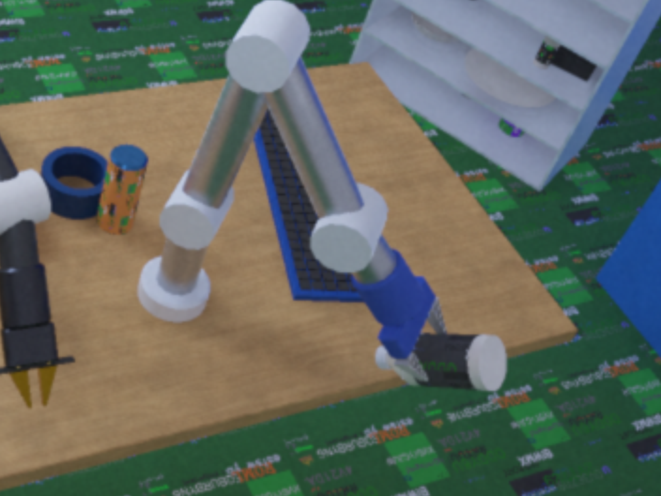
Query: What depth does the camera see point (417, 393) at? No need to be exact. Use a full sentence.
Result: In camera coordinates, point (417, 393) has a depth of 8ft.
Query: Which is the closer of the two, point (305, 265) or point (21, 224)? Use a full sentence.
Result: The nearer to the camera, of point (305, 265) and point (21, 224), is point (21, 224).
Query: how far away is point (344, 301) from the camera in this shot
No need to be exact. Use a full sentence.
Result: Point (344, 301) lies at roughly 5ft from the camera.
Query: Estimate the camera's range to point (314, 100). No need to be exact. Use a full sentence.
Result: In this image, the depth of point (314, 100) is roughly 4ft.
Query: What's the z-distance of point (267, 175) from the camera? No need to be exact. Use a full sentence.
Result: Point (267, 175) appears at a camera distance of 6ft.
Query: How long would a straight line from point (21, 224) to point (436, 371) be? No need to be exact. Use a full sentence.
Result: Between point (21, 224) and point (436, 371), the distance is 2ft.
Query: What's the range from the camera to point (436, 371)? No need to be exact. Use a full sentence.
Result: The distance between the lens and point (436, 371) is 5ft.
